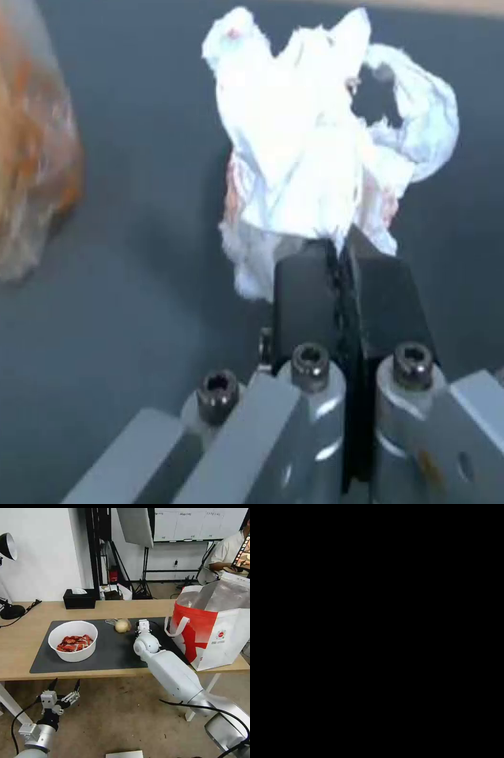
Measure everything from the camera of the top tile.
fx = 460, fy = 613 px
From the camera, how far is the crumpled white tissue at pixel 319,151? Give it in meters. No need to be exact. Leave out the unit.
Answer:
0.12
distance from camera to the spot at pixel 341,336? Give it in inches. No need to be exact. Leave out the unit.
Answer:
4
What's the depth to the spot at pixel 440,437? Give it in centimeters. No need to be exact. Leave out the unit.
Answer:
8
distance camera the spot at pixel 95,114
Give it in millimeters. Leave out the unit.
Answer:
176
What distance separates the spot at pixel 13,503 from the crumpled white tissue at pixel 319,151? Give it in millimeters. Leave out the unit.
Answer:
98
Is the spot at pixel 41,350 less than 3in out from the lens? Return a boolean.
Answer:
False
